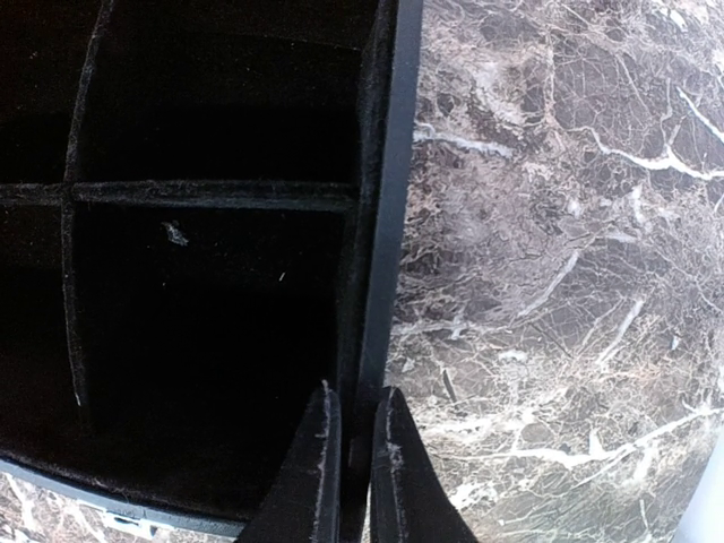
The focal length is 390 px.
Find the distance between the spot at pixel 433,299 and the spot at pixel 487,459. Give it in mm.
87 mm
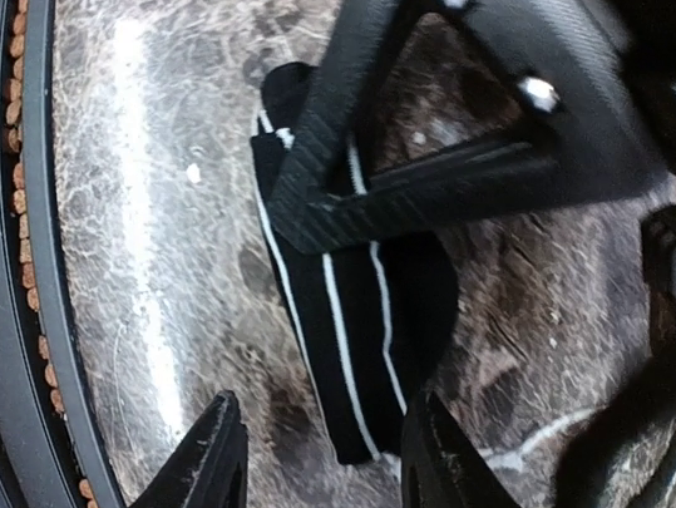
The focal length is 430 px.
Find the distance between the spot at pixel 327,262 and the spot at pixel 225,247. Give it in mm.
31 mm
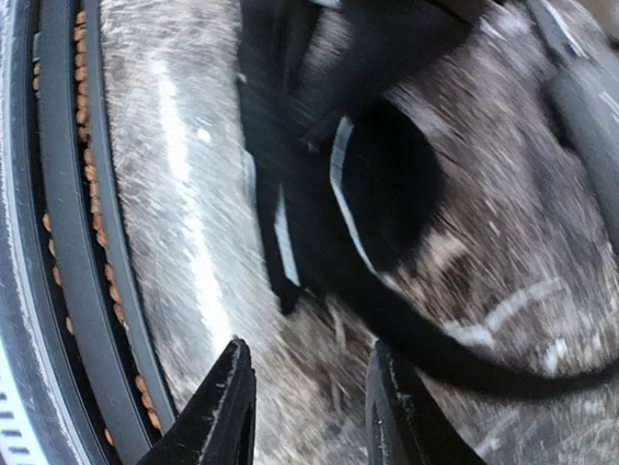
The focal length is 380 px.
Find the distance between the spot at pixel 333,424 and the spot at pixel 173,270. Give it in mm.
92 mm
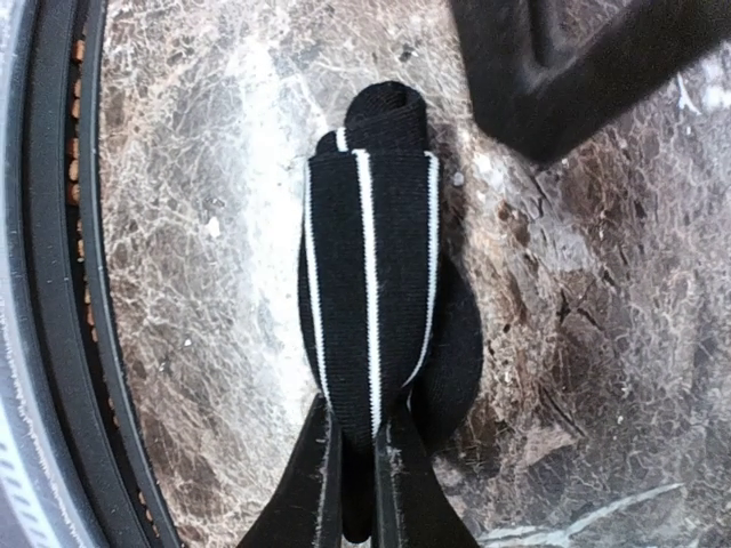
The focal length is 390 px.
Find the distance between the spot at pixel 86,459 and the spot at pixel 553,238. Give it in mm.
177 mm
